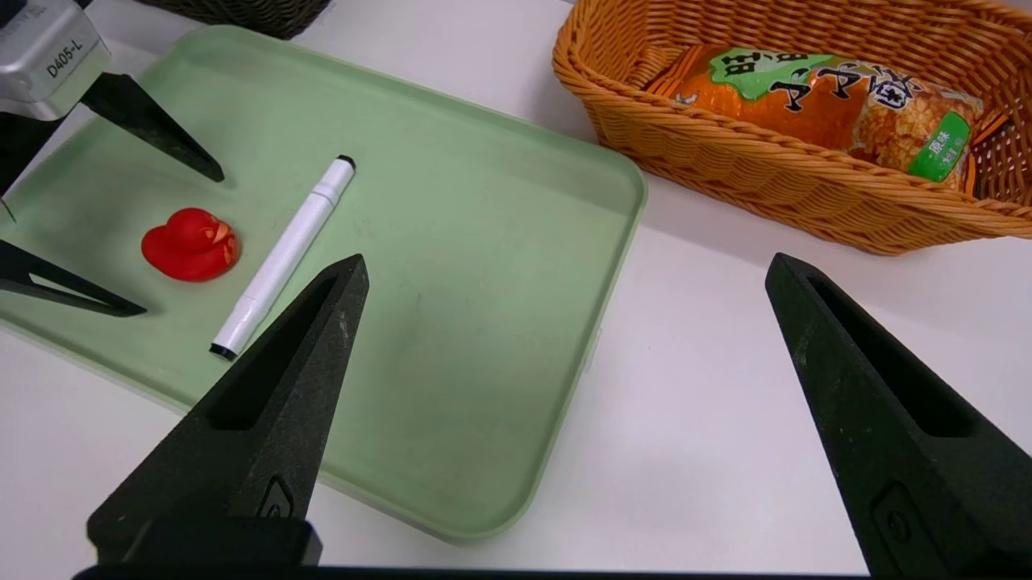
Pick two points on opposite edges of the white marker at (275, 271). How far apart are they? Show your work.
True span: about 15.0 cm
Edge pixels: (220, 356), (350, 158)
Apparent span = sqrt((350 - 220)^2 + (356 - 158)^2) = 237 px
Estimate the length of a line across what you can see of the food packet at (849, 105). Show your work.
True span: about 20.1 cm
Edge pixels: (682, 53), (968, 143)
Apparent span = sqrt((968 - 682)^2 + (143 - 53)^2) = 300 px
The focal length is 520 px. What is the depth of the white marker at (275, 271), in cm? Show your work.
Depth = focal length * true span / apparent span = 520 * 15.0 / 237 = 32.9 cm
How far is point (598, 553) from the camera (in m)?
0.262
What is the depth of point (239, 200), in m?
0.351
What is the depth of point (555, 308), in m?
0.323
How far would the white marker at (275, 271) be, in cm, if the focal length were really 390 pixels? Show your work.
Depth = focal length * true span / apparent span = 390 * 15.0 / 237 = 24.7 cm
